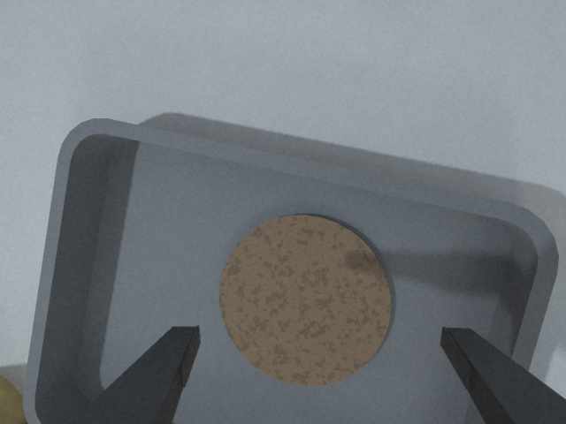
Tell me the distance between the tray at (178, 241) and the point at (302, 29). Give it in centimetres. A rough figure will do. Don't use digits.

Thirteen centimetres

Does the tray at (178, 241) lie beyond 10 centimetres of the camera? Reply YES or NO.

YES

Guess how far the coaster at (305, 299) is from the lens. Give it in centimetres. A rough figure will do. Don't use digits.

Twenty-one centimetres

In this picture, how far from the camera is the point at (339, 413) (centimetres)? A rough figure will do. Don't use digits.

Twenty-one centimetres

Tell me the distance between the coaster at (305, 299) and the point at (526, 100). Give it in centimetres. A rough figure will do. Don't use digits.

Fourteen centimetres

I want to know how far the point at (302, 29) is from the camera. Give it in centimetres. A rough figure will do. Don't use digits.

Twenty centimetres

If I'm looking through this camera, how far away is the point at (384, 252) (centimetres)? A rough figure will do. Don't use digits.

Twenty centimetres

